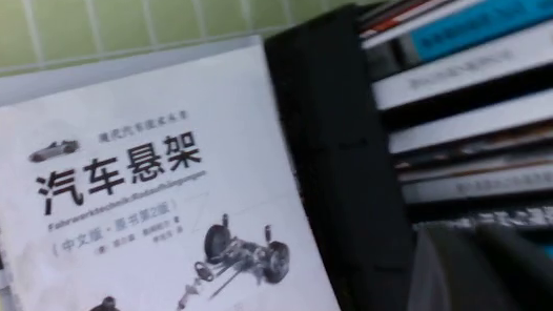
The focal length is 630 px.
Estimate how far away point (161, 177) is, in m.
0.391
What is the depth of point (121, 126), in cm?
38.5
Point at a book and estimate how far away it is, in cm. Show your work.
Location: (149, 212)
Endpoints: (3, 258), (296, 190)
Apparent size = √((296 − 3)² + (258 − 190)²) = 301 px
Real size ≈ 19.4 cm
Distance = focal length × real size / apparent size = 630 × 19.4 / 301 = 40.6 cm
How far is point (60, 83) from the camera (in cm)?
39.3
